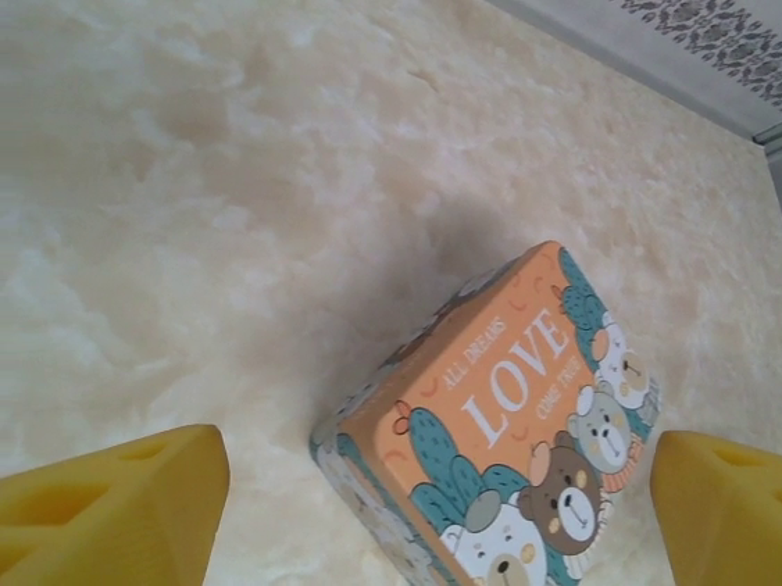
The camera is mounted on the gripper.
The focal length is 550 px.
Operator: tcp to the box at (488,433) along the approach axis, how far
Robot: Around 124 mm.
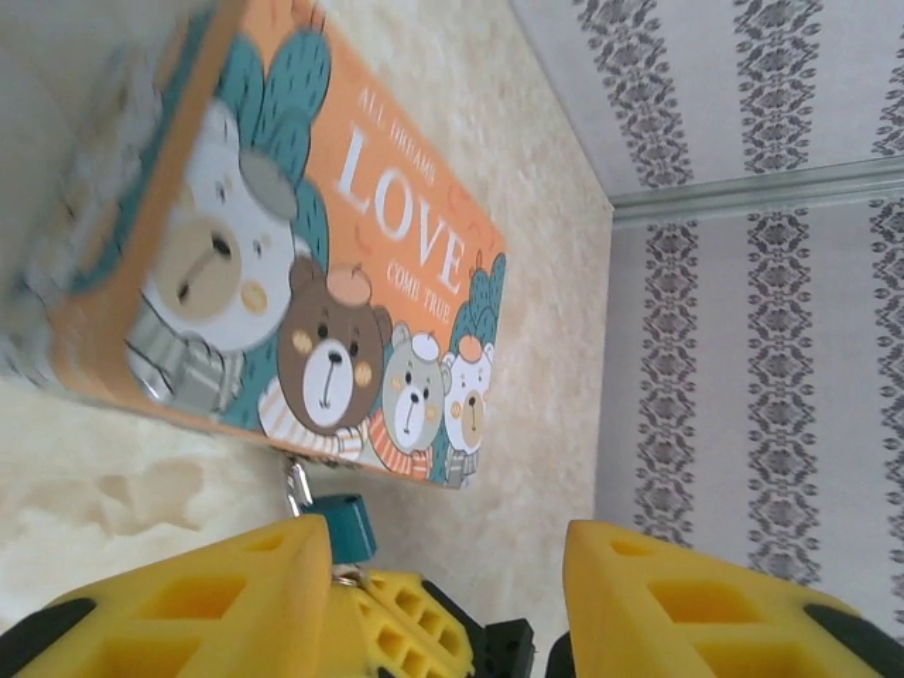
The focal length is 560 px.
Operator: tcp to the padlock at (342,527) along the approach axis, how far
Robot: Around 87 mm.
